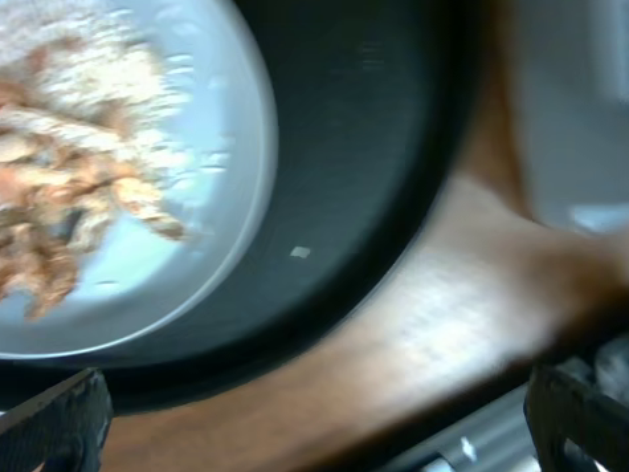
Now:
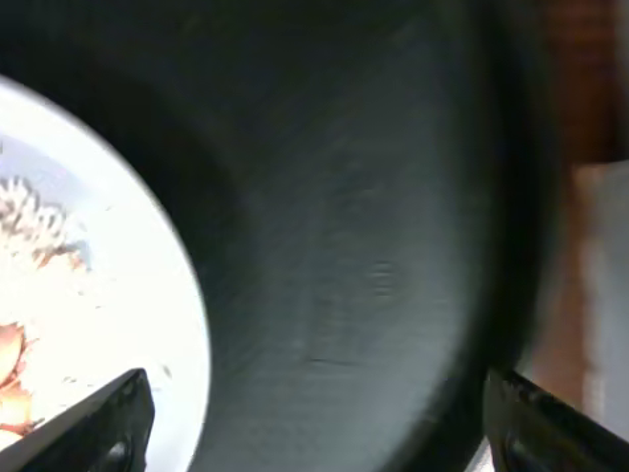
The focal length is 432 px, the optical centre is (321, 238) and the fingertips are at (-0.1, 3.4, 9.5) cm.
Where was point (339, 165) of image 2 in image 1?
out of view
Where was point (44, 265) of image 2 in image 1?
[127, 53]
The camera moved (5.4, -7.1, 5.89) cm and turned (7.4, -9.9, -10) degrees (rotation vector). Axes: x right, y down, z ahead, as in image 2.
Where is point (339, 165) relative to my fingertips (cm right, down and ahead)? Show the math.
Match in image 1: out of view, so can't triangulate
Estimated depth: about 16.3 cm
Right of the camera = (x - centre x) * depth / focal length = (339 - 321) * 16.3 / 432 = 0.7 cm
Down from the camera = (y - centre y) * depth / focal length = (165 - 238) * 16.3 / 432 = -2.8 cm
From the fingertips = (right, down, depth) - fingertips = (0.7, -2.8, 16.3) - (-0.1, 3.4, 9.5) = (0.8, -6.2, 6.8) cm
Between the fingers? no
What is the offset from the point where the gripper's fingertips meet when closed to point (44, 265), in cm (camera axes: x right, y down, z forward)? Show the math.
Match in image 1: (127, 53)
Lens distortion: small
Without the rotation = (127, 53) rotated by (-7.4, 9.9, 10) degrees = (244, 102)
Disparity in x = 244 - 44 = 200 px
Pixels from centre = 244 - 321 = -77 px
Depth = (focal length * move right - pixels from centre * move ahead) / disparity = (432 * 5.4 - (-77) * 5.89) / 200 = (2332.8 - (-453.53)) / 200 = 2786.33 / 200 = 13.9 cm
Right of the camera = (x - centre x) * depth / focal length = (44 - 321) * 13.9 / 432 = -8.9 cm
Down from the camera = (y - centre y) * depth / focal length = (265 - 238) * 13.9 / 432 = 0.9 cm
From the fingertips = (right, down, depth) - fingertips = (-8.9, 0.9, 13.9) - (-0.1, 3.4, 9.5) = (-8.8, -2.5, 4.4) cm
Between the fingers? no
